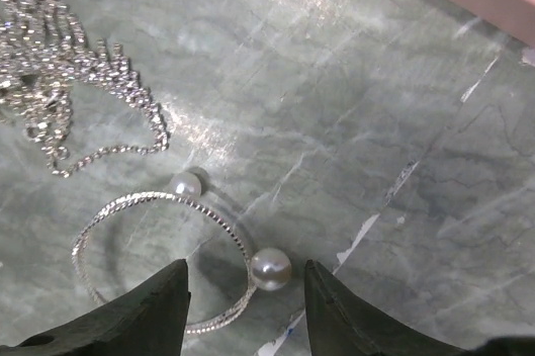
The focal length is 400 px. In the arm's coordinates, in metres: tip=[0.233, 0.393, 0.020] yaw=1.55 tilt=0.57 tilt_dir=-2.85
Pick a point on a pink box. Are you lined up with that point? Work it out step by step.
Pink box: pixel (520, 10)
Where the gripper would land: (246, 268)
Offset right in the picture ≈ 0.072 m
Offset up in the picture ≈ 0.084 m
Picture right, in the arm's axes = (cos(yaw), sin(yaw)) = (cos(1.55), sin(1.55)) = (0.021, 1.000)
Picture up, in the arm's axes = (-sin(yaw), cos(yaw)) = (-1.000, 0.021)
Move = offset right × picture right + offset up × picture up = 0.072 × (0.021, 1.000) + 0.084 × (-1.000, 0.021) = (-0.082, 0.074) m
New position = tip + move = (0.233, 0.393) + (-0.082, 0.074) = (0.151, 0.467) m
Length of the move = √((-0.082)² + 0.074²) = 0.110 m
Lined up (within 0.02 m)? 0.110 ≥ 0.02, so no
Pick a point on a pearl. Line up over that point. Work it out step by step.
Pearl: pixel (270, 264)
Where the gripper would land: (246, 268)
Offset right in the picture ≈ 0.010 m
Offset up in the picture ≈ 0.004 m
Picture right, in the arm's axes = (cos(yaw), sin(yaw)) = (cos(1.55), sin(1.55)) = (0.021, 1.000)
Picture up, in the arm's axes = (-sin(yaw), cos(yaw)) = (-1.000, 0.021)
Move = offset right × picture right + offset up × picture up = 0.010 × (0.021, 1.000) + 0.004 × (-1.000, 0.021) = (-0.004, 0.010) m
New position = tip + move = (0.233, 0.393) + (-0.004, 0.010) = (0.229, 0.403) m
Length of the move = √((-0.004)² + 0.010²) = 0.011 m
Already lined up (within 0.02 m)? 0.011 < 0.02, so yes
